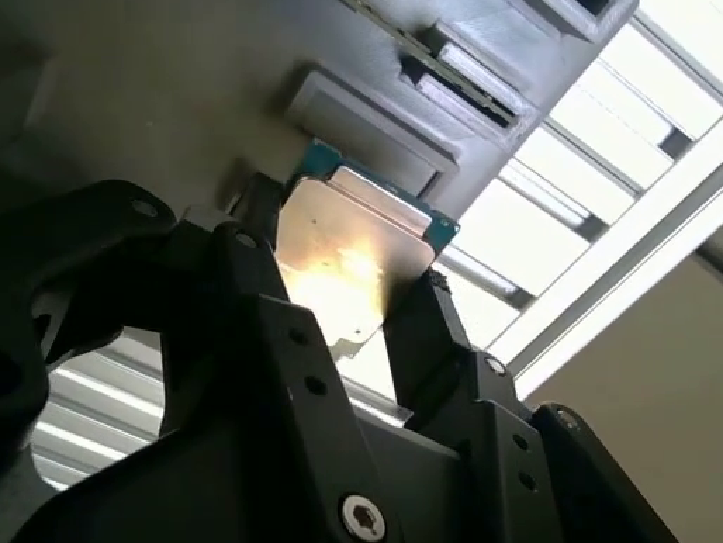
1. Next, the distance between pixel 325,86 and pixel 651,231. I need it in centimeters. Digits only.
14.2
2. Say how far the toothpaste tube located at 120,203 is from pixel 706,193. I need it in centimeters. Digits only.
not visible
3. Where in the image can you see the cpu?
348,263
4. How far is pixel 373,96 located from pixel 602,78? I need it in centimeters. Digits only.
7.8
